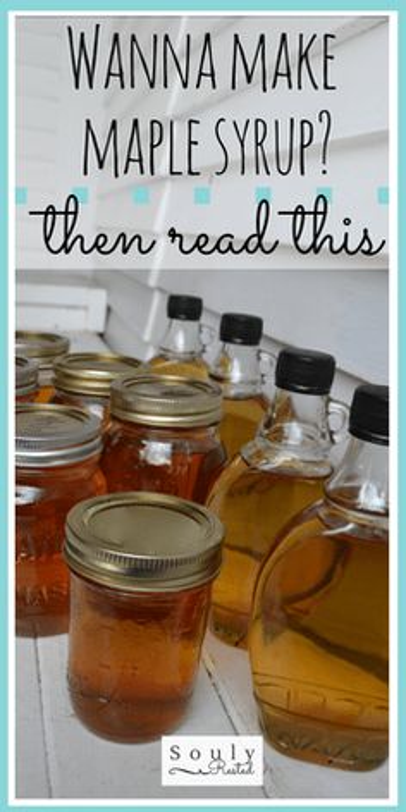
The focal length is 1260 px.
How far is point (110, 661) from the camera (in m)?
0.575
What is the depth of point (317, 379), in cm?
59.9
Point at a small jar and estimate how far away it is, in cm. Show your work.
Pixel: (138, 609)
Edge pixels: (126, 740), (148, 494)
Span in pixels = sqrt((148 - 126)**2 + (740 - 494)**2) = 247 px
Actual span ~ 11.3 cm
Depth = focal length * actual span / span in pixels = 1260 * 11.3 / 247 = 57.6 cm
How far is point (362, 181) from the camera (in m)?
0.691
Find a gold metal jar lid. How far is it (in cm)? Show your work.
Pixel: (143, 542)
Edge pixels: (66, 535), (219, 547)
Span in pixels = sqrt((219 - 66)**2 + (547 - 535)**2) = 153 px
Actual span ~ 7.0 cm
Depth = focal length * actual span / span in pixels = 1260 * 7.0 / 153 = 57.6 cm
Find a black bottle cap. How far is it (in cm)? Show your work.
Pixel: (370, 413)
Edge pixels: (369, 384), (372, 441)
Span in pixels = sqrt((372 - 369)**2 + (441 - 384)**2) = 57 px
Actual span ~ 2.5 cm
Depth = focal length * actual span / span in pixels = 1260 * 2.5 / 57 = 55.3 cm
